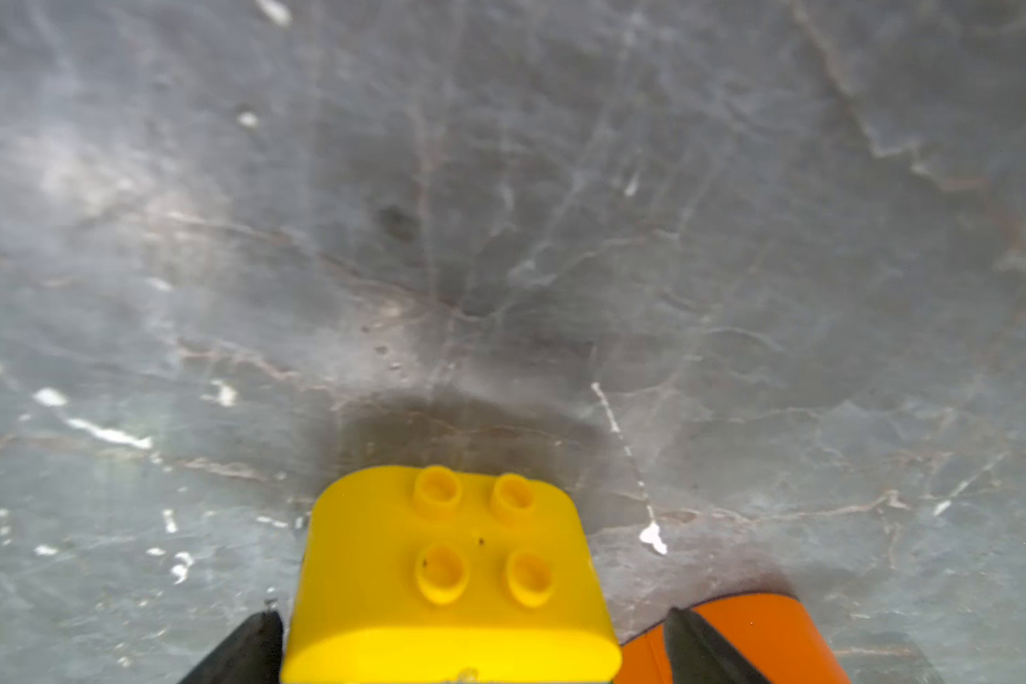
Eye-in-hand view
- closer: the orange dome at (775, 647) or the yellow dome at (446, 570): The yellow dome
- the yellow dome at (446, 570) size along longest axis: 5 cm
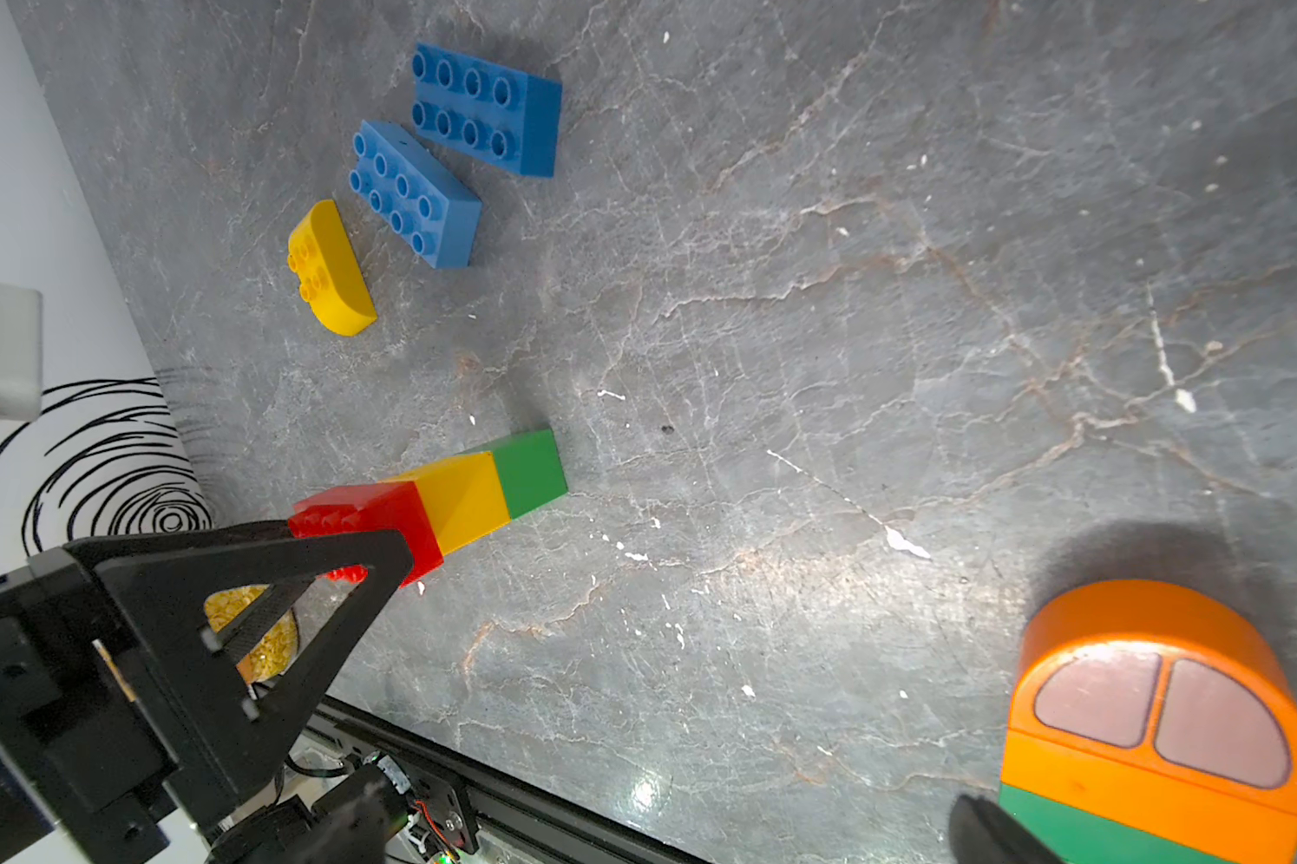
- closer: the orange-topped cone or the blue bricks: The orange-topped cone
